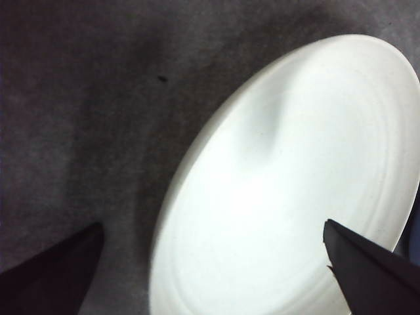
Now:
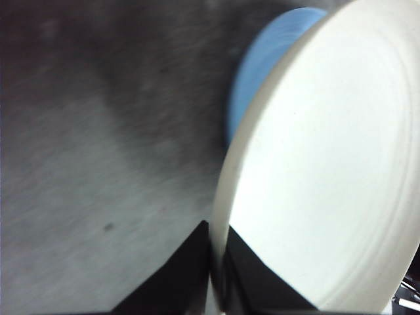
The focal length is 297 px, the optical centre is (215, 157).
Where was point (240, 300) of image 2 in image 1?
on the gripper
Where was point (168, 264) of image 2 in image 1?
on the gripper
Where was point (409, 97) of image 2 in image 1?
out of view
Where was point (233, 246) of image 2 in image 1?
on the gripper
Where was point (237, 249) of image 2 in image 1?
on the gripper
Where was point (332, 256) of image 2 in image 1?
out of view
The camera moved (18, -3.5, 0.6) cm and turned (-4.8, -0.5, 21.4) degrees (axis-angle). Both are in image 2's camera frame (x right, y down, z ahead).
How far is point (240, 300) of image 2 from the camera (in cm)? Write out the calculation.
Match in image 1: it moves with the camera, so can't triangulate
Depth ≈ 7.7 cm
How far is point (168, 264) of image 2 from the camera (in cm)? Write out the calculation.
Match in image 1: it moves with the camera, so can't triangulate
Depth ≈ 8.8 cm
